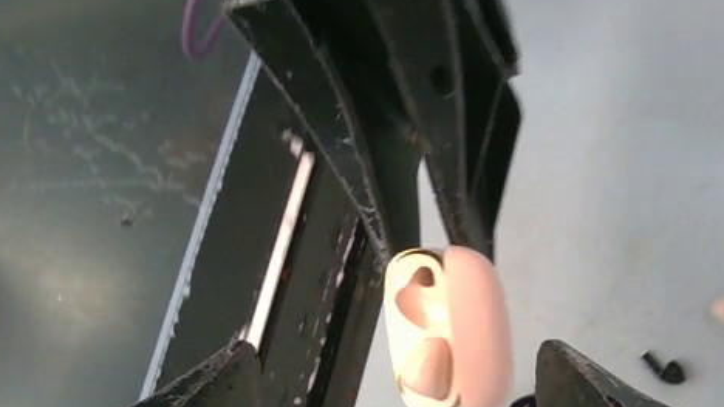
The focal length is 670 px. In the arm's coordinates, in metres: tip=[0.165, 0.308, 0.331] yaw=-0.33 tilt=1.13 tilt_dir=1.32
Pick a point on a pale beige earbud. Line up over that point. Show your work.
Pale beige earbud: pixel (444, 305)
Where the gripper would land: (427, 379)
Gap right in the picture ≈ 0.006 m
Gap up in the picture ≈ 0.022 m
Picture right, in the arm's axes = (cos(yaw), sin(yaw)) = (cos(-0.33), sin(-0.33)) = (0.946, -0.324)
Picture up, in the arm's axes = (-sin(yaw), cos(yaw)) = (0.324, 0.946)
Move = gap right · picture right + gap up · picture up = 0.006 · (0.946, -0.324) + 0.022 · (0.324, 0.946) = (0.013, 0.019) m
Goal = tip + move = (0.165, 0.308) + (0.013, 0.019) = (0.178, 0.327) m
Distance to move = √(0.013² + 0.019²) = 0.023 m
Lined up already (within 0.02 m)? 0.023 ≥ 0.02, so no
